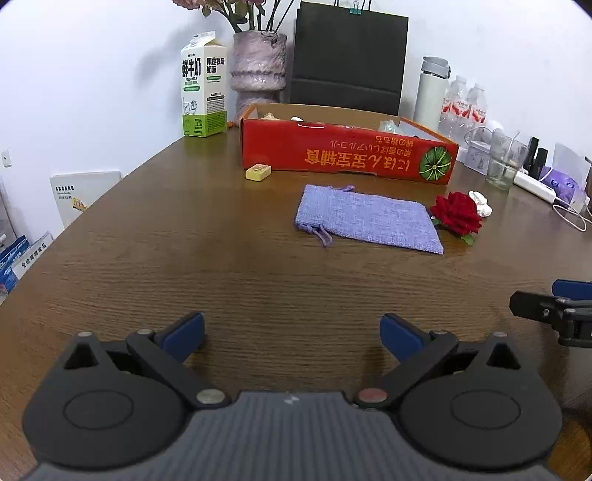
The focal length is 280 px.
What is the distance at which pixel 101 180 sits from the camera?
2.602 feet

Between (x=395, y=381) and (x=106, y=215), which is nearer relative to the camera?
(x=395, y=381)

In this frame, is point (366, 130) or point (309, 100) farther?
point (309, 100)

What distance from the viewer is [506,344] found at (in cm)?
6.9

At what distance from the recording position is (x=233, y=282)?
0.619ft

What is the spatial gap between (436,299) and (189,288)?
0.586 ft

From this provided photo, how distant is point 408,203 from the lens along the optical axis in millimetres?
298

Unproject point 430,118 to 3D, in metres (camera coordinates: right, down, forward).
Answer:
(0.309, -0.291, 0.521)

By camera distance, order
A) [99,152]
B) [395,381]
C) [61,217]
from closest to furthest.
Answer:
[395,381], [99,152], [61,217]

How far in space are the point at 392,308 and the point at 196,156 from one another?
1.237 ft

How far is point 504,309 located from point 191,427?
23.5 cm

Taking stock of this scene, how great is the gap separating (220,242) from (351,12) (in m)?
0.588

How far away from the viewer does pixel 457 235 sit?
262mm

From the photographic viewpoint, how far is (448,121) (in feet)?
1.993

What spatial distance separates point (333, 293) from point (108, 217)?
24.7 centimetres

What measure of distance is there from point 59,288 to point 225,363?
15.8 cm

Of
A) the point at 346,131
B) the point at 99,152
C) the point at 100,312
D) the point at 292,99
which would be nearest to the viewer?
the point at 100,312

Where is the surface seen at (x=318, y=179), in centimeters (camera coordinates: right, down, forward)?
(3.2, -8.8, 35.2)

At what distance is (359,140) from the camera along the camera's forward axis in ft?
1.119

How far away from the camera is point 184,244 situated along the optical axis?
221 millimetres

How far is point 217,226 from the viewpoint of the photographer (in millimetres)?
246

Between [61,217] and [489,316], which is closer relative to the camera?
[489,316]

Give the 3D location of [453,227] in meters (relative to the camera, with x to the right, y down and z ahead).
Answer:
(0.169, -0.021, 0.257)
